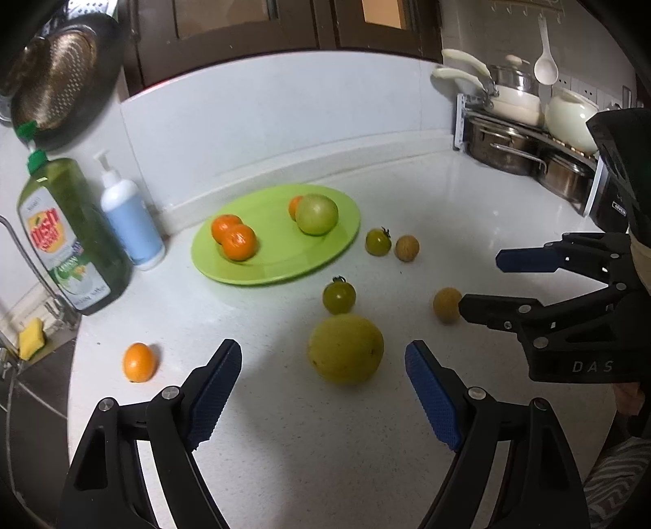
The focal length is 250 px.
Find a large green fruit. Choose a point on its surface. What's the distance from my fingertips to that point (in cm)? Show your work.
Where the fingertips would meet: at (322, 341), depth: about 13.1 cm
Large green fruit: at (317, 213), depth: about 27.5 cm
Forward = object depth - fingertip depth = 27.5 - 13.1 = 14.4 cm
Right of the fingertips: about -0.5 cm
Down from the fingertips: about -10.5 cm
Straight-line distance = sqrt(forward^2 + right^2 + down^2) = sqrt(14.4^2 + (-0.5)^2 + (-10.5)^2) = 17.8 cm
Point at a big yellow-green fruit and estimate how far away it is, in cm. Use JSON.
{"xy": [344, 346], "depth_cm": 14.7}
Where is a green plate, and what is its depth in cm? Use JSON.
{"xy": [288, 252], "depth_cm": 28.4}
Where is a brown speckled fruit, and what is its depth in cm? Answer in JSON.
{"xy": [407, 247], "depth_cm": 24.6}
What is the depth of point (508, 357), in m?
0.16
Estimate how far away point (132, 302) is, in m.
0.26
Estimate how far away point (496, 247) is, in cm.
26.1
